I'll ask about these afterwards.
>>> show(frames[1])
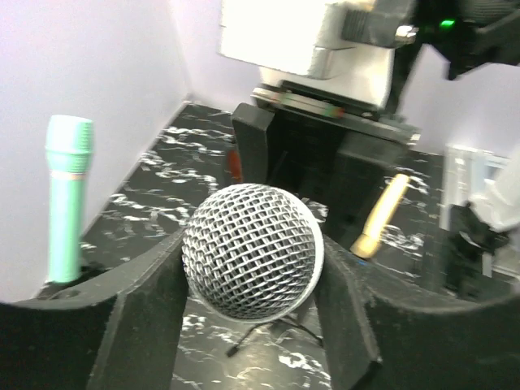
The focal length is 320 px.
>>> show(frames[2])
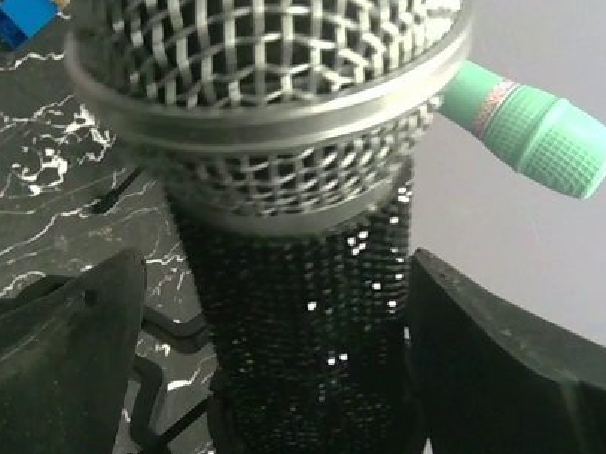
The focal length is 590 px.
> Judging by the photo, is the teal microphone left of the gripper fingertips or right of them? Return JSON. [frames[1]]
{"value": "left"}
